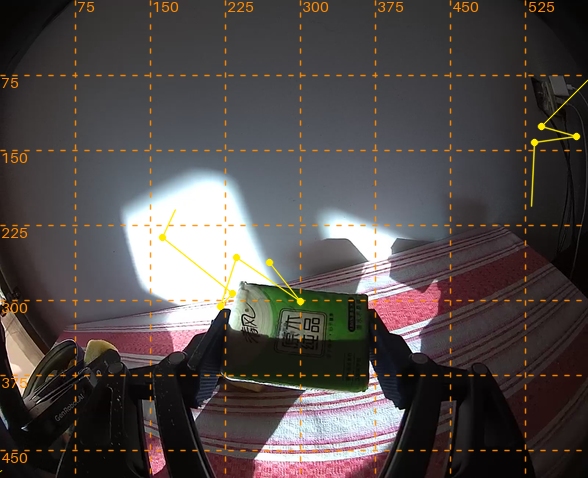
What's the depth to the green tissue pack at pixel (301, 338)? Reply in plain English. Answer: The estimated depth of the green tissue pack at pixel (301, 338) from the camera is 9.5 cm.
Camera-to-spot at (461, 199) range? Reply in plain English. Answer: The z-distance from the camera to the spot at (461, 199) is 28.8 cm.
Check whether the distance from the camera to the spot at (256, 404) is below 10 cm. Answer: no
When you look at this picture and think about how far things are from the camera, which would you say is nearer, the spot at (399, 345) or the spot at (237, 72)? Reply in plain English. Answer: Between the spot at (399, 345) and the spot at (237, 72), the one more in the foreground is the spot at (399, 345).
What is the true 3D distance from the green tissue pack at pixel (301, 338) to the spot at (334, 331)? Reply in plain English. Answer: The distance from the green tissue pack at pixel (301, 338) to the spot at (334, 331) is 1.5 cm.
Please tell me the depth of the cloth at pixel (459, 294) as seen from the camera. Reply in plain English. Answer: The cloth at pixel (459, 294) appears at a camera distance of 21.5 cm.
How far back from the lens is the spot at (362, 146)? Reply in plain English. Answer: The estimated depth of the spot at (362, 146) from the camera is 25.9 cm.
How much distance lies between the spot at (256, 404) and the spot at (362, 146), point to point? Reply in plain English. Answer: Straight-line distance, the spot at (256, 404) to the spot at (362, 146): 31.6 cm.
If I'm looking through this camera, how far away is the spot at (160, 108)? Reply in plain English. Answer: Relative to the camera, the spot at (160, 108) sits at a depth of 21.9 cm.
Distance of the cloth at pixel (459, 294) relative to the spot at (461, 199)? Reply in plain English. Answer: Taking depth into account, the spot at (461, 199) and the cloth at pixel (459, 294) are 17.1 cm apart.
